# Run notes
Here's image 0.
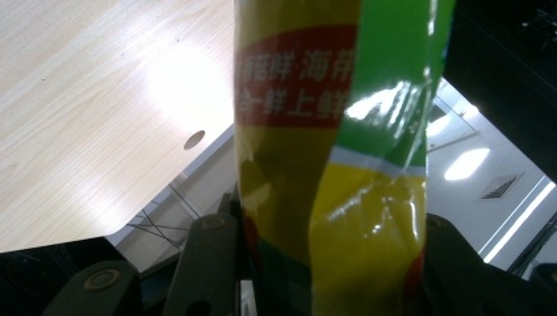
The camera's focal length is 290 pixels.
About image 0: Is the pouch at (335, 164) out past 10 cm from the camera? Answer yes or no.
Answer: no
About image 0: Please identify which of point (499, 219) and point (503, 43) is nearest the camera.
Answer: point (503, 43)
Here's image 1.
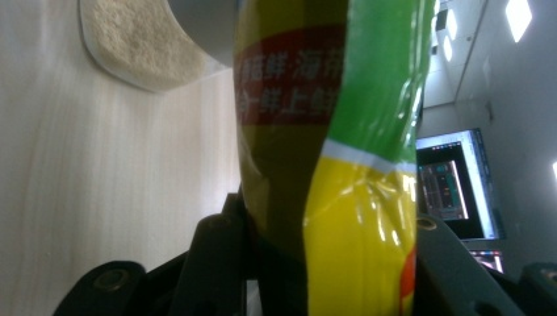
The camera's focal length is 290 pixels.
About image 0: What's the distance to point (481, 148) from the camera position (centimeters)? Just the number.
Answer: 249
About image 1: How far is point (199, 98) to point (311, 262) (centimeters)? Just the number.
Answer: 23
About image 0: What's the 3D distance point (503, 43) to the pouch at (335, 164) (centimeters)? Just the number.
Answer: 145
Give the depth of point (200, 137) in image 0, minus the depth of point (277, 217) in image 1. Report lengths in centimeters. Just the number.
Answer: 52
